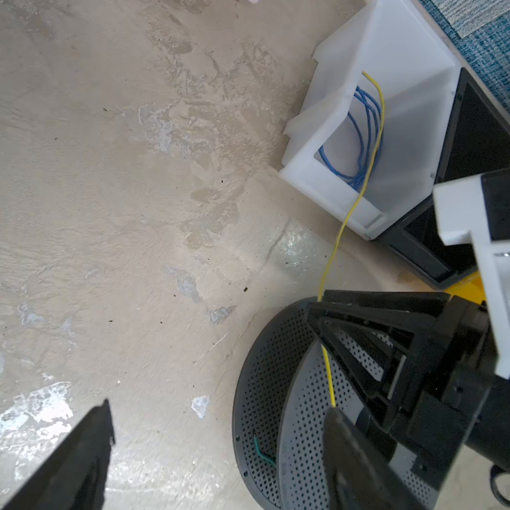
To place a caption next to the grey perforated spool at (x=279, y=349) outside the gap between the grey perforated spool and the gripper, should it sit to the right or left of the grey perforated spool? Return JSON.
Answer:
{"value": "right"}
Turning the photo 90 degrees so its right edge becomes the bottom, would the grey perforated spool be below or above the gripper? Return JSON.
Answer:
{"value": "below"}
